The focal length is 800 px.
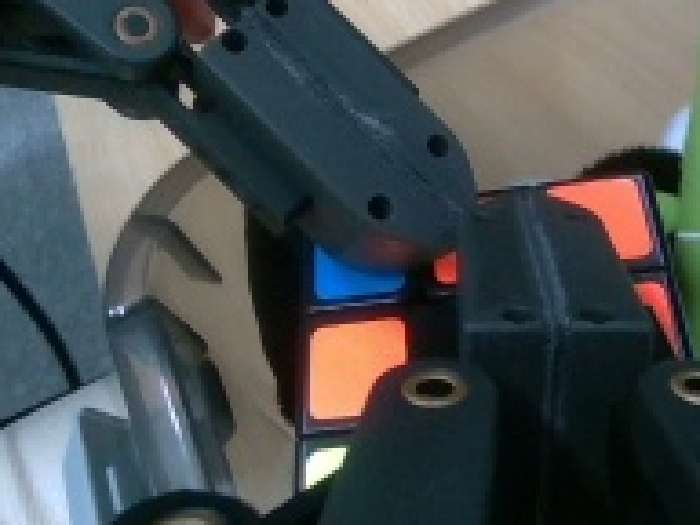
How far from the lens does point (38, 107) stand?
1492mm

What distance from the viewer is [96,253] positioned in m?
0.354

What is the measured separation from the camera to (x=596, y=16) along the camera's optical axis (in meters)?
0.184

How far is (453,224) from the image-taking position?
8.9 cm

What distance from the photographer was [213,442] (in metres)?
0.153

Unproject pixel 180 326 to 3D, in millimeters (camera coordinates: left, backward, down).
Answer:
(33, -165, 13)

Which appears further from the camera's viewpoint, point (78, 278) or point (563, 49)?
point (78, 278)

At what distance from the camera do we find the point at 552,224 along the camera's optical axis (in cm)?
9.2

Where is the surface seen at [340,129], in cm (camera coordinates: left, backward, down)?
(0.1, -9.6, -1.6)

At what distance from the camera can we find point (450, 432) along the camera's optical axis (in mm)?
64

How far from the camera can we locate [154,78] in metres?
0.103

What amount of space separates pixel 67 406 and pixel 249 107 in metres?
0.333

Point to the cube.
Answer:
(355, 359)

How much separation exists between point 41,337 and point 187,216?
3.522 feet

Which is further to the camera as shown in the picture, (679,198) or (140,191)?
(140,191)

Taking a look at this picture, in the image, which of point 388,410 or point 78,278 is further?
point 78,278

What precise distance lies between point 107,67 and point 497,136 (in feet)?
0.382

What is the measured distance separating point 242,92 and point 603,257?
4.8cm
